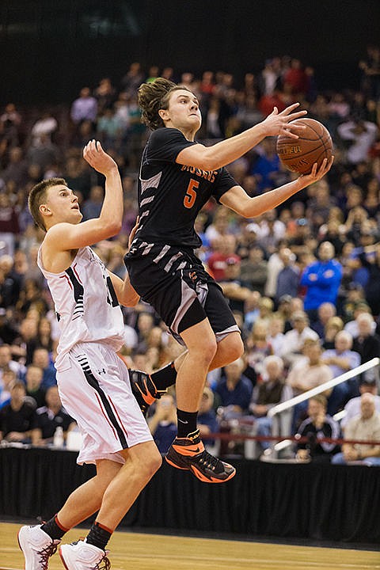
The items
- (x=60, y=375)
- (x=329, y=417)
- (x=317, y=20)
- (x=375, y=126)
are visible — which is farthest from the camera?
(x=317, y=20)

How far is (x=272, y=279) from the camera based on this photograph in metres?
24.0

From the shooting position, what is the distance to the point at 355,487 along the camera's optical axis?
54.1ft

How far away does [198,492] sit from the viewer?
17.4 metres

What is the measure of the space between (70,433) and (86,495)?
9.91 m

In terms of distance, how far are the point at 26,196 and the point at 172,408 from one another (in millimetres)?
13237

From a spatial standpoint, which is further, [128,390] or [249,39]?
[249,39]

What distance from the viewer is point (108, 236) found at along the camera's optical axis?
9.01 m

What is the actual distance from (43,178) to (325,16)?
251 inches

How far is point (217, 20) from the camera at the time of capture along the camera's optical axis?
3587 cm

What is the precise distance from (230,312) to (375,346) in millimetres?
10192

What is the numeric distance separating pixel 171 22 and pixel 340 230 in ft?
45.1

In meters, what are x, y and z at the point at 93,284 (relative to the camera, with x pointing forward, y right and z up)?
(9.54, -0.51, 0.00)

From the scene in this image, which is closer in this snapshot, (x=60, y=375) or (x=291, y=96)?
(x=60, y=375)

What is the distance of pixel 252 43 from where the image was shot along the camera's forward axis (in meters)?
35.1

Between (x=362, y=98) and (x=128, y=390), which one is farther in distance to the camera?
(x=362, y=98)

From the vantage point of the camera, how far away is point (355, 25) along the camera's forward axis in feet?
111

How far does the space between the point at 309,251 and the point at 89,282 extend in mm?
14509

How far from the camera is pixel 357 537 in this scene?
1642 cm

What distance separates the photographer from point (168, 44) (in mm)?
36562

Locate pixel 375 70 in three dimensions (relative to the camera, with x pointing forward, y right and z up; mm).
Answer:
(30609, 3105, 3595)

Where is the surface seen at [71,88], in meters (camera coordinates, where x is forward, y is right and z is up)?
(37.62, -2.43, 4.05)

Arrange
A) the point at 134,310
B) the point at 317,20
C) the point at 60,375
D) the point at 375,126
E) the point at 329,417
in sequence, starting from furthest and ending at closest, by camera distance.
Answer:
1. the point at 317,20
2. the point at 375,126
3. the point at 134,310
4. the point at 329,417
5. the point at 60,375
